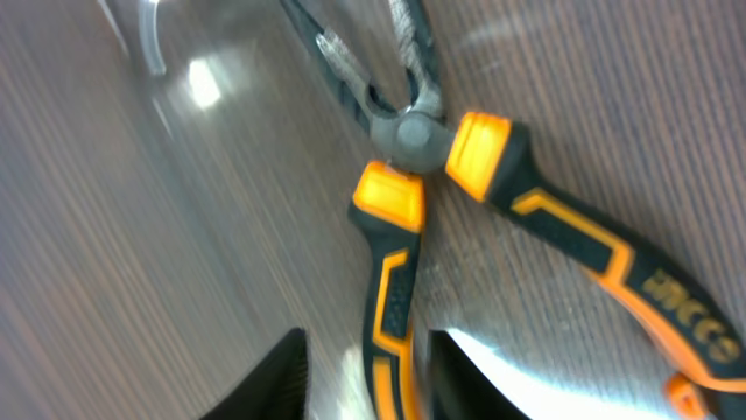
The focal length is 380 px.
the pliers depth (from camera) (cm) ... 8.8
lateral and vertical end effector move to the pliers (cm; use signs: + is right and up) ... (2.7, 4.7)
